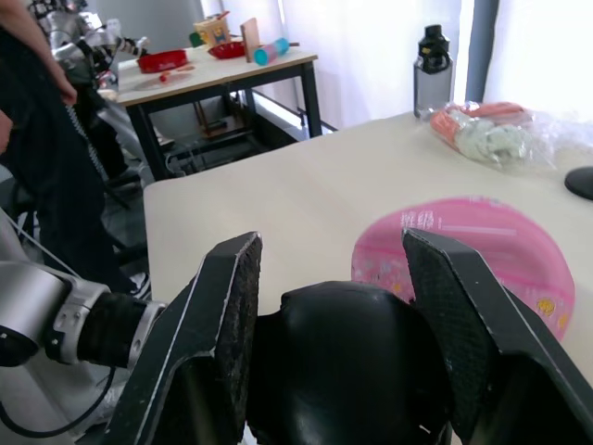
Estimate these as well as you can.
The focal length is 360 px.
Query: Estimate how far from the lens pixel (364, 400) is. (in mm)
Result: 67 millimetres.
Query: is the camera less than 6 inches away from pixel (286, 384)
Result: Yes.
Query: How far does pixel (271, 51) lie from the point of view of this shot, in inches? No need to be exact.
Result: 58 inches.
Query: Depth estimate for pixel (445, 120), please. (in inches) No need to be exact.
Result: 27 inches.
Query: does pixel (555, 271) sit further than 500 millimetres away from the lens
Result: No.
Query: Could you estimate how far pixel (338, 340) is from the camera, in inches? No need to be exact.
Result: 3 inches.
